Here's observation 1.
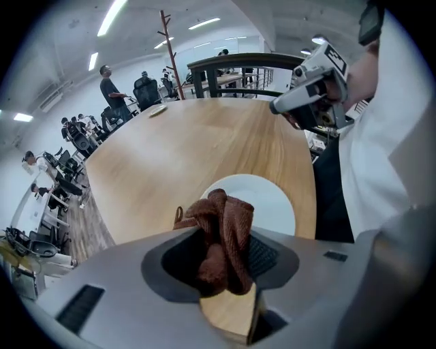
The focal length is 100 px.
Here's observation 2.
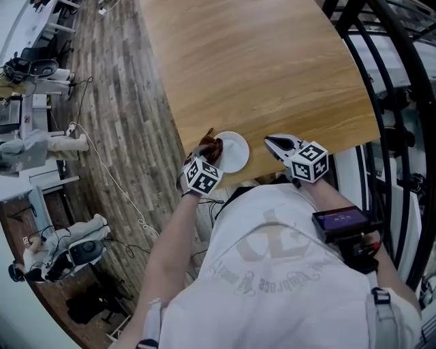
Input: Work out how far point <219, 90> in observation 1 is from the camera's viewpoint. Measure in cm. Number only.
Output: 64.9
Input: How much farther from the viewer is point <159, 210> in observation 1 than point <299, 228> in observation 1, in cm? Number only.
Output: 4.6
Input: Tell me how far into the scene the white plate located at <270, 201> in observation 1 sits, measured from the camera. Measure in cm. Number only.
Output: 16.0
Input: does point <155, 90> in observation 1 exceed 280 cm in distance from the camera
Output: no
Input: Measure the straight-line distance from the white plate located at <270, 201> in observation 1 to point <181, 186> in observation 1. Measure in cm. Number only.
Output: 17.3
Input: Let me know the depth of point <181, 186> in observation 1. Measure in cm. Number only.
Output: 20.8
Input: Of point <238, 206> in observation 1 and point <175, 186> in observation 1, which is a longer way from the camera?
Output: point <175, 186> in observation 1
